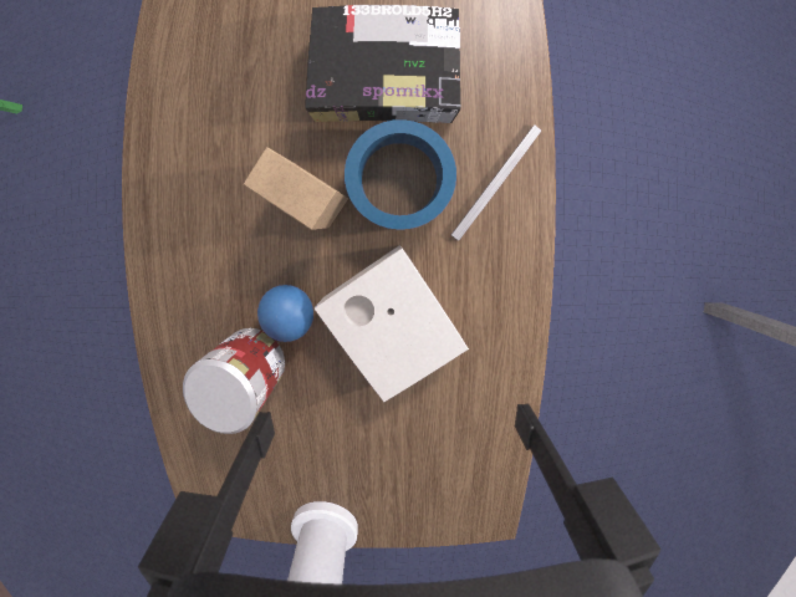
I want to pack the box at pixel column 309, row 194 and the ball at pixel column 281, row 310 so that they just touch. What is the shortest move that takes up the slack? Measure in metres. 0.065
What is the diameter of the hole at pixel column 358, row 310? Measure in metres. 0.029
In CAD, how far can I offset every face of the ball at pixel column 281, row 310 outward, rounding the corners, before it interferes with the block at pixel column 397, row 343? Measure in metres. 0.008
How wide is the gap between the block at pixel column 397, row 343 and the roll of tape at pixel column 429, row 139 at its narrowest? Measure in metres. 0.017
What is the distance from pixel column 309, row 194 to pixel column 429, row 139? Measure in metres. 0.122
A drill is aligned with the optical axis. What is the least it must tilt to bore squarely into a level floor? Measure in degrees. 11
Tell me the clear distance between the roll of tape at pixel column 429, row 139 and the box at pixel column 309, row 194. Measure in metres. 0.005
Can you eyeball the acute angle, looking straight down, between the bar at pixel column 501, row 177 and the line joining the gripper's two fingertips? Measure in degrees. 52
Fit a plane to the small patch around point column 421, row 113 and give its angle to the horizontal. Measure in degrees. 90
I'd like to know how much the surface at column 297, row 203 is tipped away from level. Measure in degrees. 0
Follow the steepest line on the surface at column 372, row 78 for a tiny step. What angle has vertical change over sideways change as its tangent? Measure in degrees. 0
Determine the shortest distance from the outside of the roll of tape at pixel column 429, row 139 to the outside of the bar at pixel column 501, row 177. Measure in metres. 0.026
